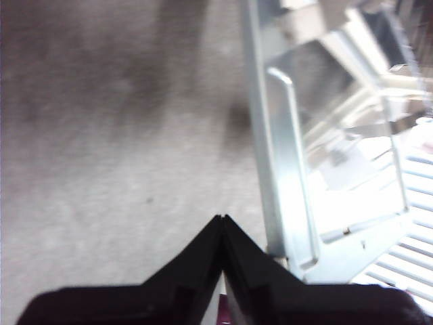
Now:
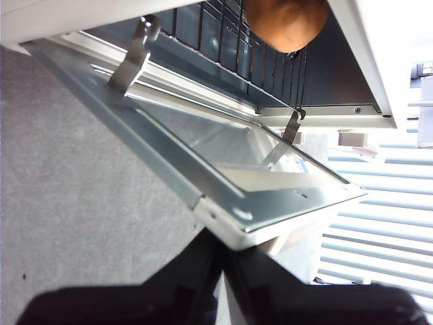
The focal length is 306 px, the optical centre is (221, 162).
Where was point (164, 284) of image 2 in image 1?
on the gripper
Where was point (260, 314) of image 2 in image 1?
on the gripper
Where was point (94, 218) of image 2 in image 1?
[210, 152]
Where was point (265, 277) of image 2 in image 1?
on the gripper
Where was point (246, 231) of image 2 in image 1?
moved
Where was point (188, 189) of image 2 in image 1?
moved
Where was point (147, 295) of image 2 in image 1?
on the gripper
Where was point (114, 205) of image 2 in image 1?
[229, 142]
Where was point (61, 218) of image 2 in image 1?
[183, 143]
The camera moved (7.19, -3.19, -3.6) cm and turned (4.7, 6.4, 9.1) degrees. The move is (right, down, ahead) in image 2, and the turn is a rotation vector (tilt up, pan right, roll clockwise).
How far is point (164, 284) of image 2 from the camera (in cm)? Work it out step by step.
Same point in image 1: it moves with the camera, so can't triangulate
Depth by eye: about 7.8 cm
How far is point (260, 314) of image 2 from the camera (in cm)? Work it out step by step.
Same point in image 1: it moves with the camera, so can't triangulate
Depth by eye: about 6.0 cm
